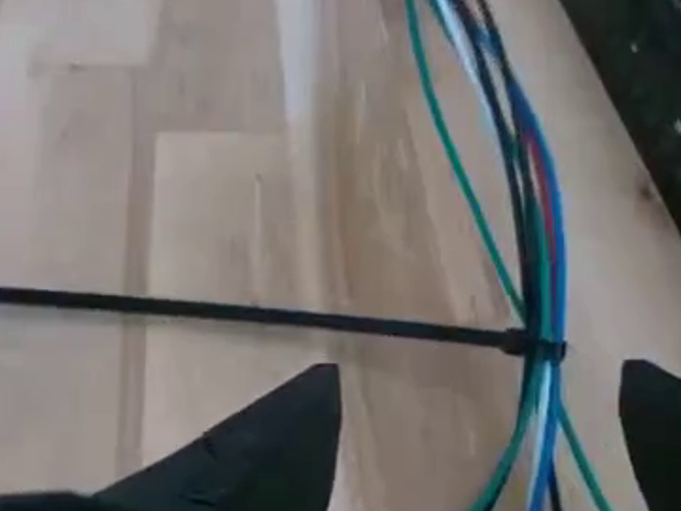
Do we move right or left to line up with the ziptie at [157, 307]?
left
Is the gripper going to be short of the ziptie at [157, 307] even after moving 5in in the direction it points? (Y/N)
N
